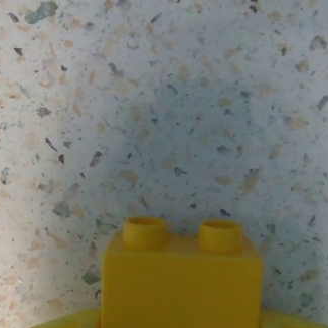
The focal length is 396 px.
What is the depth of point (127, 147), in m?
0.089
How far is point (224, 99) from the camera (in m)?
0.087
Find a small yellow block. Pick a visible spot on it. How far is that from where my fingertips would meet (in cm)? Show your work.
Where the fingertips would meet: at (177, 327), depth ≈ 9.3 cm
Small yellow block: at (180, 288), depth ≈ 7.7 cm
Ahead = object depth − fingertip depth = 7.7 − 9.3 = -1.6 cm
Right of the fingertips ≈ 0.0 cm
Down from the fingertips ≈ -1.4 cm
Total distance = √(ahead² + right² + down²) = √((-1.6)² + 0.0² + (-1.4)²) = 2.1 cm
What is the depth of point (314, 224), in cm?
9.0
